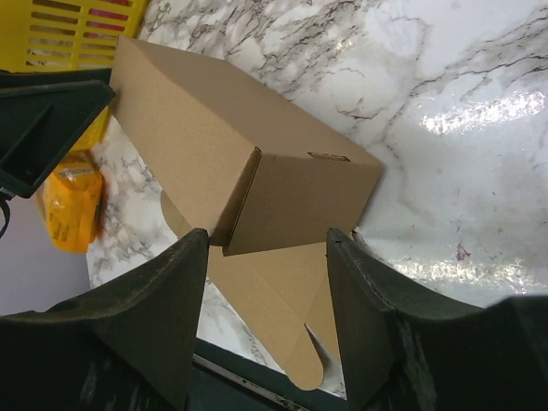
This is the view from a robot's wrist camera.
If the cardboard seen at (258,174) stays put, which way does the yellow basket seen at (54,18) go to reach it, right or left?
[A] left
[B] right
[B] right
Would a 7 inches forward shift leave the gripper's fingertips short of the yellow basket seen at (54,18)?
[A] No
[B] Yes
[B] Yes
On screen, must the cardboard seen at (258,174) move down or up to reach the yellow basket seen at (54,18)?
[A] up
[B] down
[A] up
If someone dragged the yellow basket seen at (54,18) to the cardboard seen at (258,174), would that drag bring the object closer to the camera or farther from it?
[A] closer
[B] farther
[A] closer
